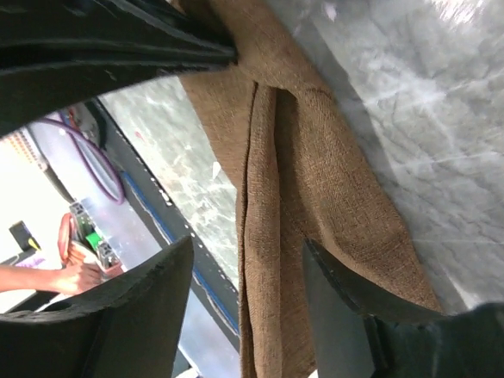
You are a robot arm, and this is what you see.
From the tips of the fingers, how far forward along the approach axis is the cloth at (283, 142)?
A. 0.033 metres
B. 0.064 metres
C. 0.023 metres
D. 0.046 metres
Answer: D
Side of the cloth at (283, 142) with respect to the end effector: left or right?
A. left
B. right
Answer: B
